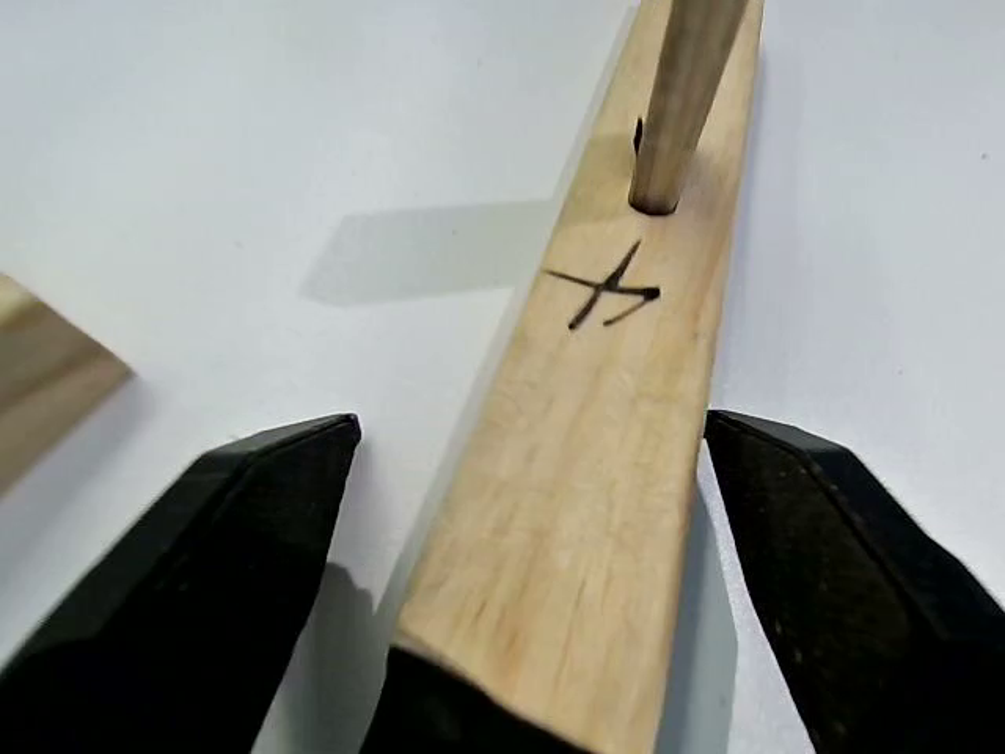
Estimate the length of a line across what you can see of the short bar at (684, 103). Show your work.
Actual size ≈ 1.1 cm
Opposite edges: (652, 93), (709, 111)
Size in the image = √((709 - 652)² + (111 - 93)²) = 60 px
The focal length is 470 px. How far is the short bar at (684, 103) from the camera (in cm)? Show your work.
Depth = focal length × actual size / size in the image = 470 × 1.1 / 60 = 8.6 cm
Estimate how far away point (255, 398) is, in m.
0.108
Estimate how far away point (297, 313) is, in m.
0.120
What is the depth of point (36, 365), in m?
0.085
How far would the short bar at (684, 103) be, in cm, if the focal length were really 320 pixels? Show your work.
Depth = focal length × actual size / size in the image = 320 × 1.1 / 60 = 5.9 cm
